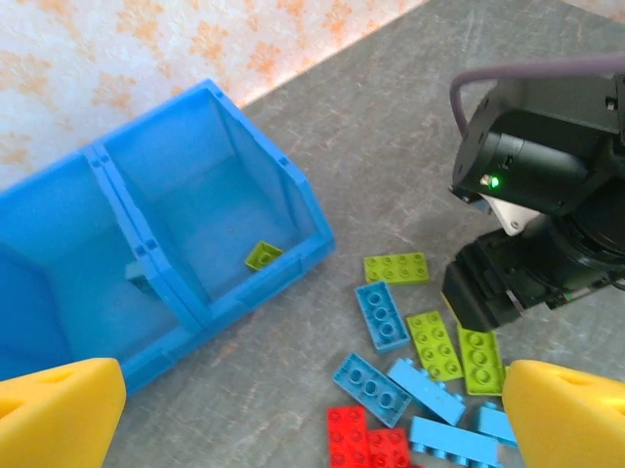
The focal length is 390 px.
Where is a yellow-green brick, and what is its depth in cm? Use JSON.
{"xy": [262, 254], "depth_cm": 41.4}
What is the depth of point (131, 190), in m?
0.397
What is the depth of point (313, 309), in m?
0.402
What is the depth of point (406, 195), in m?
0.462
